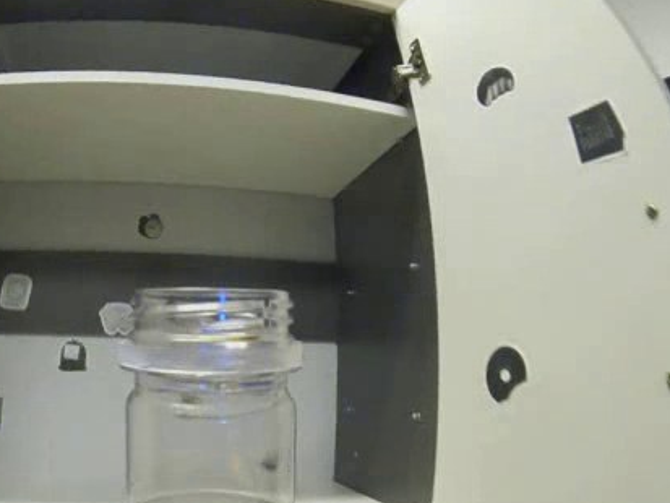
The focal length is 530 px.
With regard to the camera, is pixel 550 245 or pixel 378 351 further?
pixel 378 351

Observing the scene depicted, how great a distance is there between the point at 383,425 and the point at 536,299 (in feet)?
0.892

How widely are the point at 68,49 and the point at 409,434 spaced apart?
644mm

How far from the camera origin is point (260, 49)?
621 millimetres

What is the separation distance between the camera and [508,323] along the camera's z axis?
13.45 inches

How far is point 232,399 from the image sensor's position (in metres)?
0.093

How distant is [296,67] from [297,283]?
0.334 m

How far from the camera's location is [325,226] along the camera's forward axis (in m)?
0.720

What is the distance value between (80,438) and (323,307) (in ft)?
1.188

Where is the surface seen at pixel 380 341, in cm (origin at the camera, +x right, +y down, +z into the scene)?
(5.0, 10.8, 55.2)

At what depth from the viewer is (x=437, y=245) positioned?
1.447ft

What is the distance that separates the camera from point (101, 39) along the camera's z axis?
0.554 metres

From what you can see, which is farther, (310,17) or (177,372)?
(310,17)

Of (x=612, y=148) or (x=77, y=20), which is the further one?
(x=77, y=20)

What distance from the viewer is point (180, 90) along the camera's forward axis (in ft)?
1.462

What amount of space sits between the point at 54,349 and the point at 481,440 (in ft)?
1.579

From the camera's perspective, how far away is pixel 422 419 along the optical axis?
0.444 meters

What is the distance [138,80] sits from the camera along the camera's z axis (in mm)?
426

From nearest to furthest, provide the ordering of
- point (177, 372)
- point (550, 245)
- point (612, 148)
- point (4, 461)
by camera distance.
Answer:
point (177, 372) < point (612, 148) < point (550, 245) < point (4, 461)

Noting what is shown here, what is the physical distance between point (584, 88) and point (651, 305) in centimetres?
15.4

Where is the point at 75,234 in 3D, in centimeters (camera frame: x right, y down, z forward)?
(-31.8, -3.6, 59.2)

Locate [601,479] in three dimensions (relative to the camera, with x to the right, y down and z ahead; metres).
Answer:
(0.155, 0.126, 0.234)

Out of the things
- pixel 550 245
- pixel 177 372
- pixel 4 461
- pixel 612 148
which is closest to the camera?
pixel 177 372
